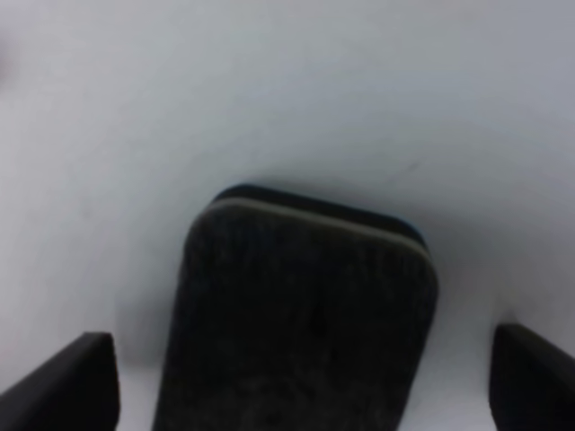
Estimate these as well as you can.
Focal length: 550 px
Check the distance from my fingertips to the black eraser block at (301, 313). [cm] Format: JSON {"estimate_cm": 1.3}
